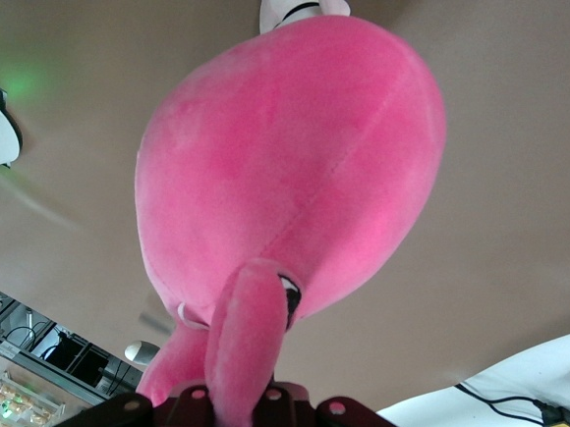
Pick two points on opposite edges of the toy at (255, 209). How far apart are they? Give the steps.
True span ≈ 16.8 cm
Edge pixels: (176, 323), (382, 28)
Span in the image = sqrt((382 - 176)^2 + (323 - 28)^2) = 360 px
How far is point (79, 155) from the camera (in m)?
0.644
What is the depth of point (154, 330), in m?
0.986
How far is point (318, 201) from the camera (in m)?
0.139
